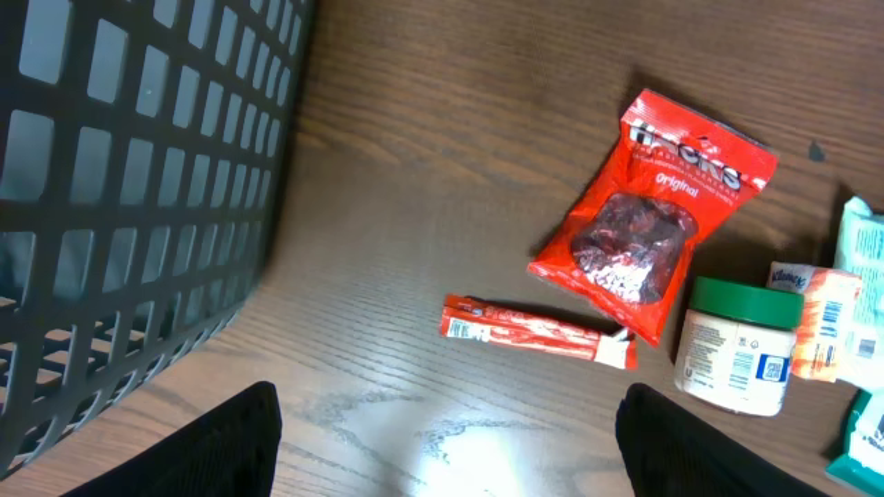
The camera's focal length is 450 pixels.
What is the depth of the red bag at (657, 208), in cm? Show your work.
Actual size: about 15.4 cm
Edges: (596, 305), (712, 122)
Apparent size = sqrt((712 - 596)^2 + (305 - 122)^2) = 217 px
Depth = focal length * actual size / apparent size = 450 * 15.4 / 217 = 31.9 cm
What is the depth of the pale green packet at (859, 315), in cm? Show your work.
Actual size: about 13.8 cm
Edges: (859, 199), (859, 385)
Apparent size = 385 - 199 = 186 px
Depth = focal length * actual size / apparent size = 450 * 13.8 / 186 = 33.4 cm
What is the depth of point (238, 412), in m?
0.082
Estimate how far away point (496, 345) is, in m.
0.362
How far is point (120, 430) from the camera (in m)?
0.387
